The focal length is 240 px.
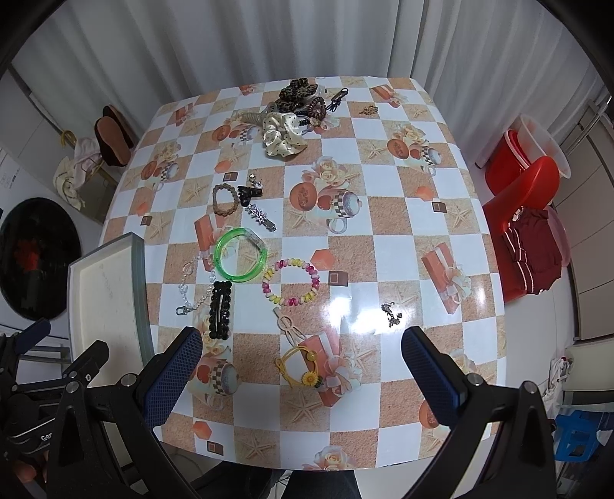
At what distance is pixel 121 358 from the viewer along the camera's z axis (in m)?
0.285

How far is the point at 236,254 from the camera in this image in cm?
33.3

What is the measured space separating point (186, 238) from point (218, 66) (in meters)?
0.665

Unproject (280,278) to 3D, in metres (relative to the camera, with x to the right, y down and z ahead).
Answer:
(-0.027, 0.022, 0.316)

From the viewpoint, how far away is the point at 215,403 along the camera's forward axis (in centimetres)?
26.7

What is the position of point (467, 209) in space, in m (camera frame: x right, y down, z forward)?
(0.281, -0.089, 0.319)

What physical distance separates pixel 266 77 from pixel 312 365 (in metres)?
0.843

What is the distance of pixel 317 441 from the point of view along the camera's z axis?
241 millimetres

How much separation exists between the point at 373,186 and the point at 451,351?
0.274 m

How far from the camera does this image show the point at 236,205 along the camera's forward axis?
35.5 cm

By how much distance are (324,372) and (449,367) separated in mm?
229

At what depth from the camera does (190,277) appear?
32.7 centimetres

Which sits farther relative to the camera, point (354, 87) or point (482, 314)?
point (354, 87)

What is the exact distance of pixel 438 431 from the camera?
225 millimetres

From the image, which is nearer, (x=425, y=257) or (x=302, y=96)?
(x=425, y=257)

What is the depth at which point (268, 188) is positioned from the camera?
0.364 meters

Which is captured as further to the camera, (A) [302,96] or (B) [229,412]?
(A) [302,96]

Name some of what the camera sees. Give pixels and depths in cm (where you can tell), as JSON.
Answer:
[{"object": "brown braided band", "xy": [225, 199]}, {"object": "green bangle", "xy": [241, 255]}, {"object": "yellow flower tie", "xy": [297, 367]}, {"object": "clear chain", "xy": [192, 286]}, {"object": "small metal charm", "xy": [392, 315], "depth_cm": 28.7}, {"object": "table", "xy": [403, 246], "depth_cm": 31.6}]
